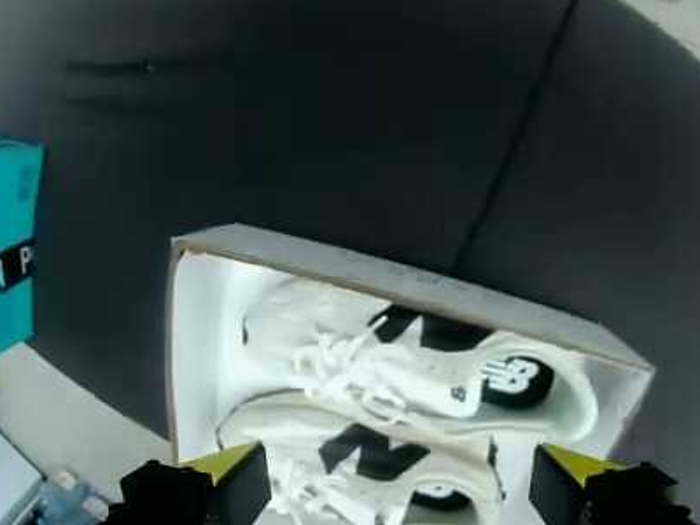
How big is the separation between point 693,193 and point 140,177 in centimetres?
58.8

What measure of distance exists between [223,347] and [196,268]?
0.371ft

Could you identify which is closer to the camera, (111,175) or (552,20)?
(552,20)

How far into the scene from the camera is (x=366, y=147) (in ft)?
1.019

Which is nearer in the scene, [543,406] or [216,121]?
[543,406]

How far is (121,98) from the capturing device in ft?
1.112

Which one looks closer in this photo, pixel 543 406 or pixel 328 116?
pixel 543 406

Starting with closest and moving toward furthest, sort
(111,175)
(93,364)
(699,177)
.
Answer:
(699,177) → (111,175) → (93,364)

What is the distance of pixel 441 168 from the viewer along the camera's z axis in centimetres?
30.4

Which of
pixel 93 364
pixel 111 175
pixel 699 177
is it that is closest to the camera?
pixel 699 177

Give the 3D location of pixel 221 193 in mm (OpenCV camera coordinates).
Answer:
(-124, -68, 338)

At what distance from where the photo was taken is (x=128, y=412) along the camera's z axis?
0.415 metres

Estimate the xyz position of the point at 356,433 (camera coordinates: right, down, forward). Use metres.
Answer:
(0.003, 0.156, 0.314)

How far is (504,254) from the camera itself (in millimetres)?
307

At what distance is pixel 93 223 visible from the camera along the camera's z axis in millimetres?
371

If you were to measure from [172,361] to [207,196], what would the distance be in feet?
0.523

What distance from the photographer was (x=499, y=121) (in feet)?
0.945

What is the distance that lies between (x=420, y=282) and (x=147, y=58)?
15.16 inches

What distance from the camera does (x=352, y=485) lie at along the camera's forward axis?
10.34 inches

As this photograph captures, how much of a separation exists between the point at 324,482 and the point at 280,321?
0.138 metres

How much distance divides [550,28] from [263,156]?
0.970 feet

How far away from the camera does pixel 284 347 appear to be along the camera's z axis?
28.1 centimetres

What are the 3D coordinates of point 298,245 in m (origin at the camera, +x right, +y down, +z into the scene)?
(-0.043, -0.014, 0.303)
